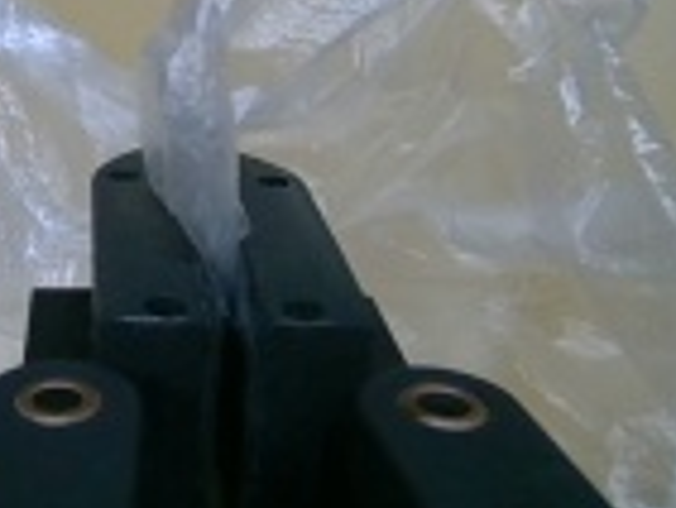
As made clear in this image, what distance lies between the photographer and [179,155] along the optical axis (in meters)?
0.099

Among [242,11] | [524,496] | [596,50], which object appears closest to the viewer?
[524,496]

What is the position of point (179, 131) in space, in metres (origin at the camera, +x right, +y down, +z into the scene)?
(-0.015, -0.012, 0.101)

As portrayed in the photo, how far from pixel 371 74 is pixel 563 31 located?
2.9 centimetres

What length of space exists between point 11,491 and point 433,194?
0.331ft

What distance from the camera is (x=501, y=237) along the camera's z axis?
0.163 meters

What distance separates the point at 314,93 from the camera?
136 millimetres

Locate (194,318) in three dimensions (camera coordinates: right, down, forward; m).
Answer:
(-0.011, 0.005, 0.078)

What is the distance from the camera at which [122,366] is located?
0.253 ft

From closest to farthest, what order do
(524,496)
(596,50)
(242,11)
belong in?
(524,496) < (242,11) < (596,50)

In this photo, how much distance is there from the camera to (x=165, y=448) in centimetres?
7.9

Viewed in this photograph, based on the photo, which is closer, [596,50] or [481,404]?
[481,404]

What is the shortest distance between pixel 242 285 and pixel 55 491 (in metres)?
0.028

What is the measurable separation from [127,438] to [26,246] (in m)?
0.071

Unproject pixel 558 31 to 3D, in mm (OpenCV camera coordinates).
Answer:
(29, -31, 152)

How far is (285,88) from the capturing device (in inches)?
5.20

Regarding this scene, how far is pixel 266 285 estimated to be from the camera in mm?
82

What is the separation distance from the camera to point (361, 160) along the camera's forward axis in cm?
14.5

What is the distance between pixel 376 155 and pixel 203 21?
4.0 cm

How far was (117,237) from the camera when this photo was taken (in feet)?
0.291

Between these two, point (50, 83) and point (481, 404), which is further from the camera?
point (50, 83)
